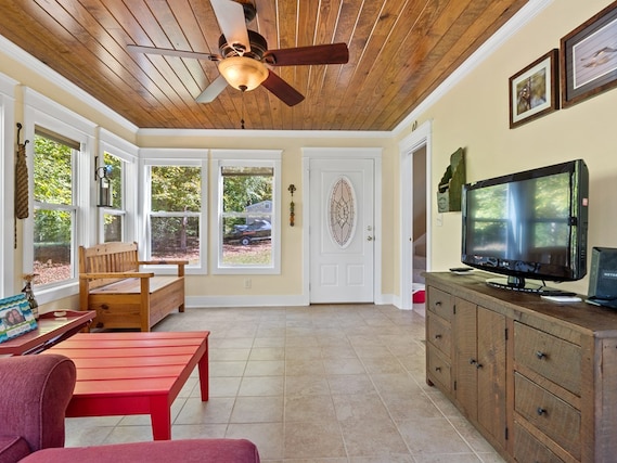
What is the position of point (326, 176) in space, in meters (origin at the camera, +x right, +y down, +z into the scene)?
(0.26, -0.79, 4.70)

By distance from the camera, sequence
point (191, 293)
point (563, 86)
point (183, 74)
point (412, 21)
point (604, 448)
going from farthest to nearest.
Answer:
point (191, 293), point (183, 74), point (412, 21), point (563, 86), point (604, 448)

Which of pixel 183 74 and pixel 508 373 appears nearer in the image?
pixel 508 373

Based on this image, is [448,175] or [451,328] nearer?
[451,328]

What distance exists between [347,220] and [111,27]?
3.39 meters

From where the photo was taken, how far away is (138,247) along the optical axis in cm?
439

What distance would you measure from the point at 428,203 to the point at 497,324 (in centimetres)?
207

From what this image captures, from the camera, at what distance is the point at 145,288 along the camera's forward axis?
318cm

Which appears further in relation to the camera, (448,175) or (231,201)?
(231,201)

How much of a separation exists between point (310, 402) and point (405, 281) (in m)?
2.69

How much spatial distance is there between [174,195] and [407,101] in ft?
10.7

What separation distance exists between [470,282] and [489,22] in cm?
170

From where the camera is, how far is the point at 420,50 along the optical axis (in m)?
2.49

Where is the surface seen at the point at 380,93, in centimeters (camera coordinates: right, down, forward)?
(72, -138, 331)

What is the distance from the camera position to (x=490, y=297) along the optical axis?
1.57 meters

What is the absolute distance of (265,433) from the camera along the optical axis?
1793 millimetres

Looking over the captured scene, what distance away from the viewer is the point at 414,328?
3630 millimetres

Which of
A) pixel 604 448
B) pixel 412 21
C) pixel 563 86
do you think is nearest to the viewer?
pixel 604 448

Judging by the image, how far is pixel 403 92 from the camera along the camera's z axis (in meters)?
3.31

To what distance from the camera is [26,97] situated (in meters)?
2.56

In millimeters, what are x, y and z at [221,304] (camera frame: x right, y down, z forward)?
(-1218, 1018, 4587)

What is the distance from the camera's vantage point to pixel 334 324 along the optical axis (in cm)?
376

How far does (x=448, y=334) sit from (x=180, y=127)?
13.4ft
